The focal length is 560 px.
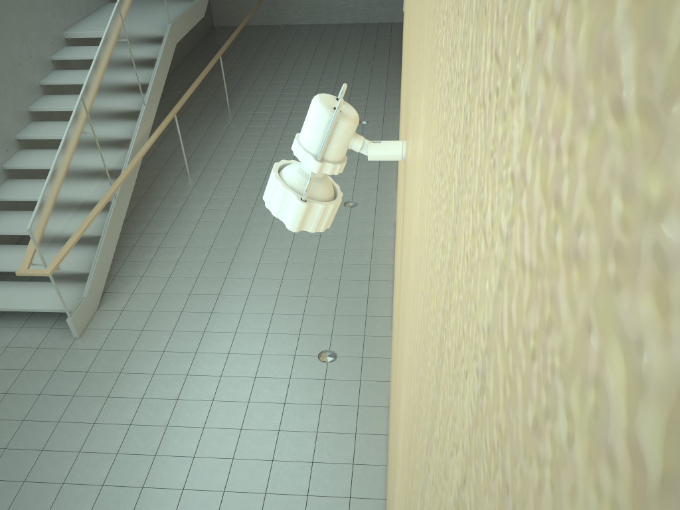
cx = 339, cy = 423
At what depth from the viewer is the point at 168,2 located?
757 cm

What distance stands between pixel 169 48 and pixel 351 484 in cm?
686

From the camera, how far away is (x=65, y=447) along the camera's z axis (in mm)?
4686

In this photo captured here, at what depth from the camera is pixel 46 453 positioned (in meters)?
4.65

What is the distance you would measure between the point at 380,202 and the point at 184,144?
374 centimetres

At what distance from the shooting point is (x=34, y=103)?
722 centimetres

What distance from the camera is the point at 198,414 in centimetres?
490

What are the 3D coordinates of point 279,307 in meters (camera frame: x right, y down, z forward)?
(-0.64, -1.23, 5.93)

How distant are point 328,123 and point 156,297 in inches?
228

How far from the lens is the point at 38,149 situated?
7.00m

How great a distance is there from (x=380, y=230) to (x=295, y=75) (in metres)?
6.38

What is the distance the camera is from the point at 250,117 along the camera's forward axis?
9704 mm

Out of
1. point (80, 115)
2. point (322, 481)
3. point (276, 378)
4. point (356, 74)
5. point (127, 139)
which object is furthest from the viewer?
point (356, 74)

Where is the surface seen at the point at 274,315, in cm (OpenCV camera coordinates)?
(-68, -112, 583)

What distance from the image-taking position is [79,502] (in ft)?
14.1

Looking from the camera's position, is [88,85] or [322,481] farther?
[88,85]

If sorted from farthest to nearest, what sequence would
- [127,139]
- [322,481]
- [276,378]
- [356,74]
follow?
[356,74], [127,139], [276,378], [322,481]

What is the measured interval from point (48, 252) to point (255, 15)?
12162mm

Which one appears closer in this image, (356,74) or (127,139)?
(127,139)

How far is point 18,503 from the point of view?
431 centimetres

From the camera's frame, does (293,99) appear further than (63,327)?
Yes

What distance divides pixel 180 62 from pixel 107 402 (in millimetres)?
10340

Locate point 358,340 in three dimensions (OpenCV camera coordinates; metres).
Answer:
(0.18, -0.82, 5.51)
